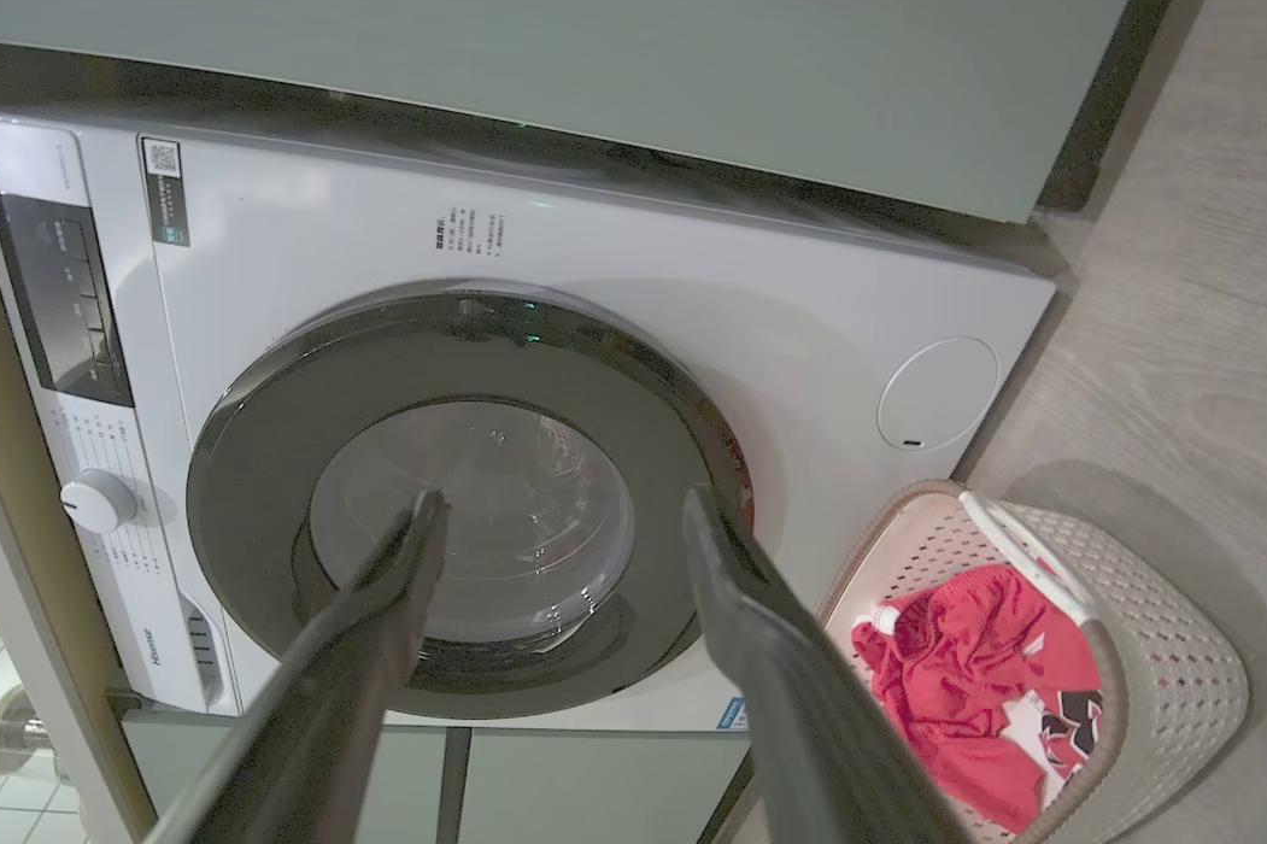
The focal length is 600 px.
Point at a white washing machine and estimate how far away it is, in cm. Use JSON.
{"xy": [345, 317], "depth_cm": 41.2}
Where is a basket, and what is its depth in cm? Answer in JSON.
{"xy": [944, 532], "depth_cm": 51.0}
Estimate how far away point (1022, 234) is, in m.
0.569
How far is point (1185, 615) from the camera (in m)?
0.363
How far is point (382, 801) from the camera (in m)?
0.762
